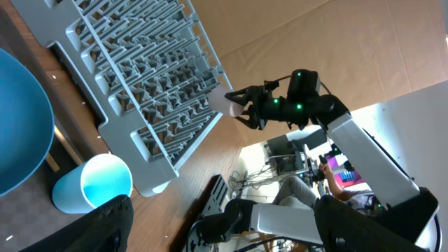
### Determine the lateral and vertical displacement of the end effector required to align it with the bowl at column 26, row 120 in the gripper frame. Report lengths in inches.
Go 10.2 in left and 2.0 in down.

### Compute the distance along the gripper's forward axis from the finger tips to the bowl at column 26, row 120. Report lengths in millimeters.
It's 196 mm.

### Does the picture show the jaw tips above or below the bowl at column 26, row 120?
The jaw tips appear below the bowl at column 26, row 120 in the picture.

